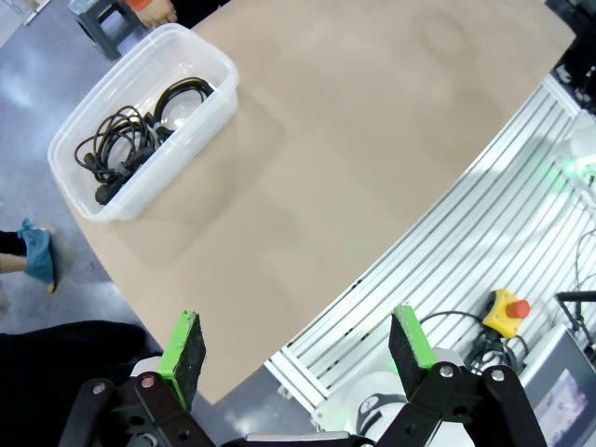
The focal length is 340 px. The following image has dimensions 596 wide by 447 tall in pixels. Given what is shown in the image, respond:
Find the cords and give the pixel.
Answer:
(130, 141)

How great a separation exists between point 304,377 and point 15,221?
2.045 metres

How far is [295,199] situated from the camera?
0.545 m

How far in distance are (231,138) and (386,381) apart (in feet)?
1.740

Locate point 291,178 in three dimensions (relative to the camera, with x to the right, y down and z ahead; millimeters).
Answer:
(-9, -85, 550)

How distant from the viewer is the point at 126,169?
50.9 cm

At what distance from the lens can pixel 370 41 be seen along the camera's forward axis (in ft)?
1.892

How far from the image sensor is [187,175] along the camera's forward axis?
0.564 meters

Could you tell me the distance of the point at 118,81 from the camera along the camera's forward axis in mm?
505

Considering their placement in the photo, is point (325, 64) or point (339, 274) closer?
point (339, 274)

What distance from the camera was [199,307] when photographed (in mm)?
532

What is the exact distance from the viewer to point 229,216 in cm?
54.9

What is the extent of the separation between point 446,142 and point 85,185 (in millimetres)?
638

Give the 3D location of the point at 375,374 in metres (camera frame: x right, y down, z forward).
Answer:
(0.157, 0.286, 0.616)

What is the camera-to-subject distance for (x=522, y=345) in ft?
2.004

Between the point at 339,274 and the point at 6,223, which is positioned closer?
the point at 339,274

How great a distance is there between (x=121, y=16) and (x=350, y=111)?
2.040 metres
